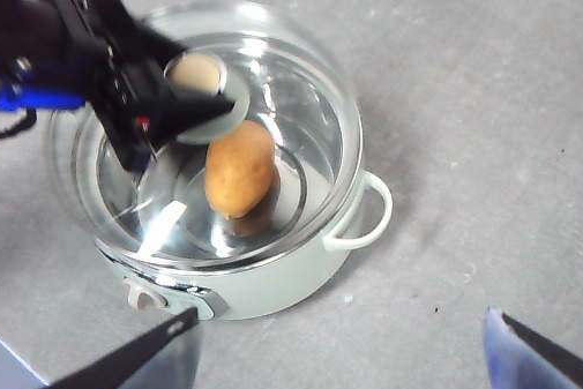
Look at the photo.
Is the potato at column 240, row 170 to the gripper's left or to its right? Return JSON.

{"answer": "left"}

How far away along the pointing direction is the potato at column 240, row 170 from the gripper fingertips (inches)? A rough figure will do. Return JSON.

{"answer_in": 13}

